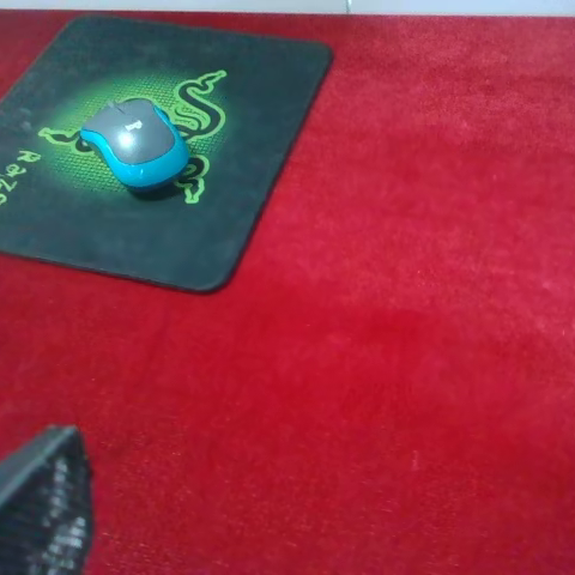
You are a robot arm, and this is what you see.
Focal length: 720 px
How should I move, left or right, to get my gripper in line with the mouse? Left.
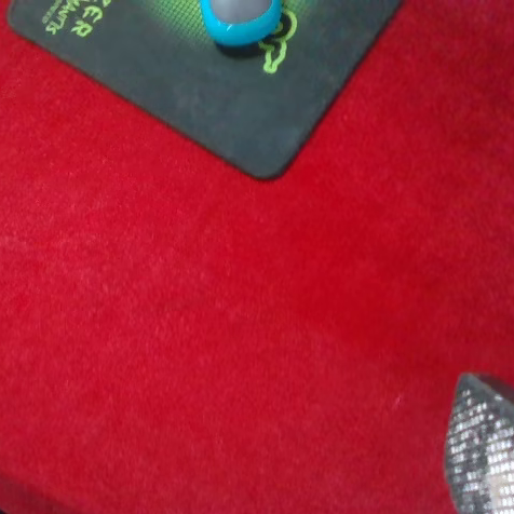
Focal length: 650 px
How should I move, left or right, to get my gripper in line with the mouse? Right.
